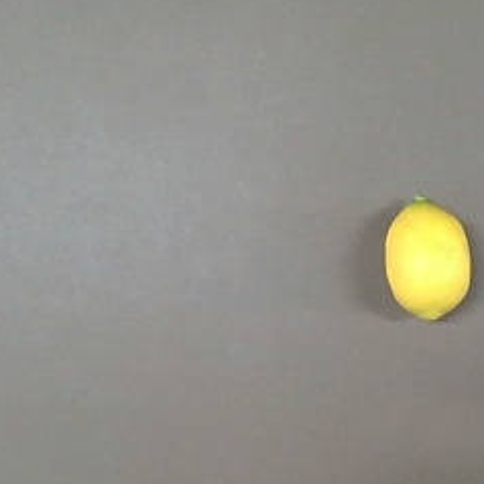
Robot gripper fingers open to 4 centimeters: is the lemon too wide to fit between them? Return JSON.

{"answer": true}

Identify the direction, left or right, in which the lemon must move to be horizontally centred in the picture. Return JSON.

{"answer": "left"}

